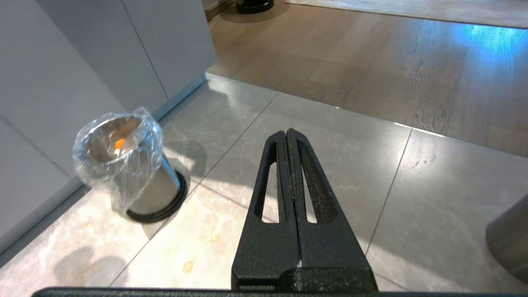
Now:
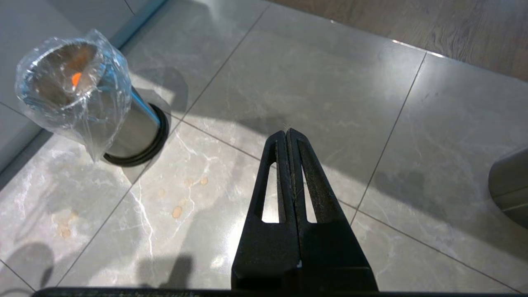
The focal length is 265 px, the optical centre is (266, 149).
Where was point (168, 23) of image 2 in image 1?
[195, 107]
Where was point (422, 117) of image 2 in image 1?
[415, 181]
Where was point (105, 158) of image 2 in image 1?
[128, 214]
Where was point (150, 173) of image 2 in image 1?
[167, 229]
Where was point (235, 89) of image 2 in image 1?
[247, 158]
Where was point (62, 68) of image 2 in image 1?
[110, 135]
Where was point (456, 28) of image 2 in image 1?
[435, 110]
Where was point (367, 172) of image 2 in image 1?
[368, 230]
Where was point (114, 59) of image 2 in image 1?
[153, 128]
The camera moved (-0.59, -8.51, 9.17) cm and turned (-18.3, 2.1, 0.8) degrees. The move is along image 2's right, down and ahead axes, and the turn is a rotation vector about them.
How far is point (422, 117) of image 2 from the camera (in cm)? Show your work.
In image 1: (415, 181)
Lens distortion: small
Corrected for the turn = (415, 181) rotated by (18.3, -2.1, -0.8) degrees = (404, 94)
Disparity in y = 94 - 117 = -23 px
Pixels from centre = 94 - 149 = -55 px
Depth = (focal length * move down - pixels from centre * move ahead) / disparity = (265 * (-8.51) - (-55) * 9.17) / (-23) = (-2255.15 - (-504.35)) / (-23) = -1750.8 / (-23) = 76.1 cm
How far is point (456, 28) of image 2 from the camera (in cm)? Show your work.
In image 1: (435, 110)
Lens distortion: small
Corrected for the turn = (435, 110) rotated by (18.3, -2.1, -0.8) degrees = (437, 15)
Disparity in x = 437 - 456 = -19 px
Pixels from centre = 437 - 266 = 171 px
Depth = (focal length * move right - pixels from centre * move ahead) / disparity = (265 * (-0.59) - 171 * 9.17) / (-19) = (-156.35 - 1568.07) / (-19) = -1724.42 / (-19) = 90.8 cm
